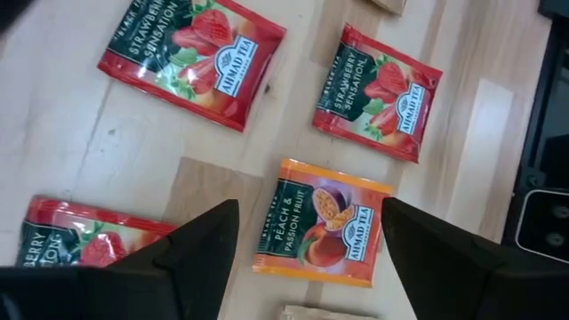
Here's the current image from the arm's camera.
left/right shift for the red tea sachet near x=190, y=50 (m) = left 0.060
forward gap from the jaw tips along the gripper's pointing direction to the red tea sachet near x=190, y=50 (m) = 0.062
